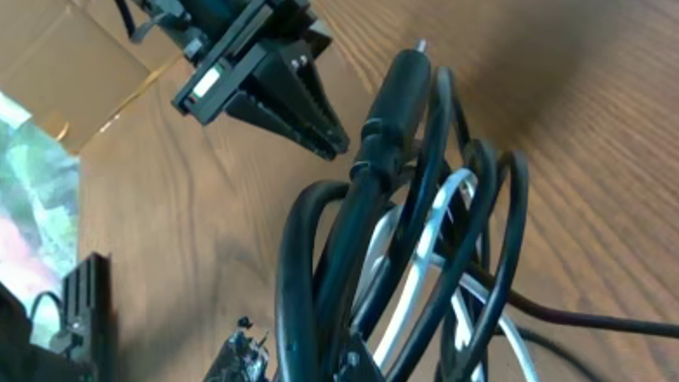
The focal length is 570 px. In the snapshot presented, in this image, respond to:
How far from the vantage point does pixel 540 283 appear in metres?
0.37

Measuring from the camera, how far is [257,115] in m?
0.35

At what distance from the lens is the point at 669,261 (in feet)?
1.11

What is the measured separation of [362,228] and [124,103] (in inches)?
37.68

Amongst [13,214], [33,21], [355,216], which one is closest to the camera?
[355,216]

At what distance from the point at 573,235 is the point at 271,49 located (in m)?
0.23

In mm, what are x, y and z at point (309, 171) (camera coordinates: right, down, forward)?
(-31, -20, 568)

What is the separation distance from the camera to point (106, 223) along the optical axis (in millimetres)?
760

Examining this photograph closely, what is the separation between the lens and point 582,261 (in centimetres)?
36.6

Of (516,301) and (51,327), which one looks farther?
(51,327)

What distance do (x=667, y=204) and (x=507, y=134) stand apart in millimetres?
128

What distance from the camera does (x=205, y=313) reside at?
0.54m

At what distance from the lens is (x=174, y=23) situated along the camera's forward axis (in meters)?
0.33

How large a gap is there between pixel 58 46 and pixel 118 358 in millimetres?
557

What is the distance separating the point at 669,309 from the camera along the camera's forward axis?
0.33m

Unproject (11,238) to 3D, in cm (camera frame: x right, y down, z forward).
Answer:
(-64.8, 9.5, 104.9)

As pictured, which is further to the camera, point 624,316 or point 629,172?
point 629,172

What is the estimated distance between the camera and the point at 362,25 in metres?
0.67

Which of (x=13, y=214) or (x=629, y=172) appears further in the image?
(x=13, y=214)

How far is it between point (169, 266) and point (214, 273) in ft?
0.26

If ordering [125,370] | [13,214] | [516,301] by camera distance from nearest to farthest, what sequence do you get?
[516,301], [125,370], [13,214]

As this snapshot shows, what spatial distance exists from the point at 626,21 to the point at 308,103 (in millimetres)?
273

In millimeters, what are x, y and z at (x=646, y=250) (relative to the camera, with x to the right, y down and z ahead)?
(178, 35, 349)
